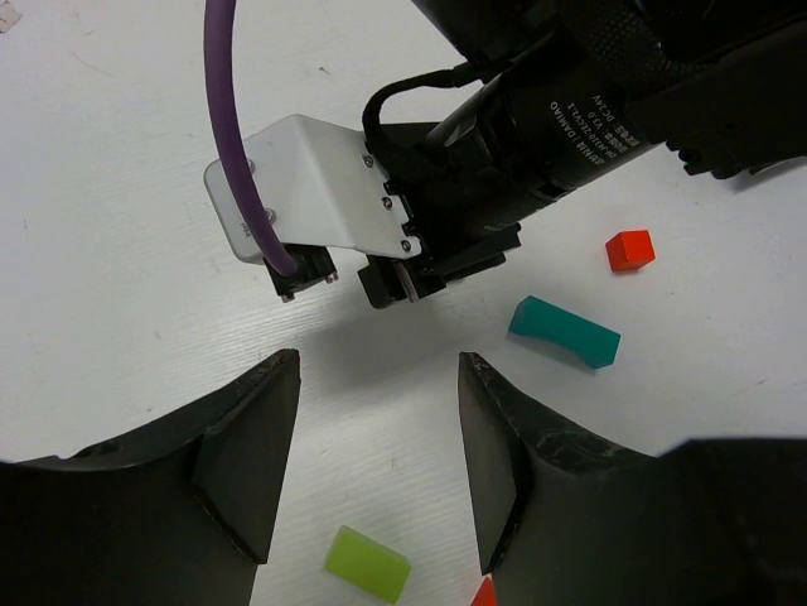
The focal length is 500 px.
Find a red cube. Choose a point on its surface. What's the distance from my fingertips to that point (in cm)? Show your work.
Where the fingertips would meet: pixel (376, 363), depth: about 14.9 cm
Red cube: pixel (628, 249), depth: about 38.6 cm
Ahead = object depth - fingertip depth = 38.6 - 14.9 = 23.7 cm
Right of the fingertips: about 18.9 cm
Down from the fingertips: about -6.3 cm
Total distance = sqrt(ahead^2 + right^2 + down^2) = sqrt(23.7^2 + 18.9^2 + (-6.3)^2) = 31.0 cm
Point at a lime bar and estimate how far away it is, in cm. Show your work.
Position in the image: (359, 561)
Opposite edges: (332, 546), (404, 583)
Apparent span = sqrt((404 - 332)^2 + (583 - 546)^2) = 81 px
Actual span: about 5.1 cm
Distance = focal length * actual span / apparent span = 500 * 5.1 / 81 = 31.5 cm
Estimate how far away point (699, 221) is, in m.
0.43
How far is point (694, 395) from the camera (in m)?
0.38
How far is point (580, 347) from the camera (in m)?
0.36
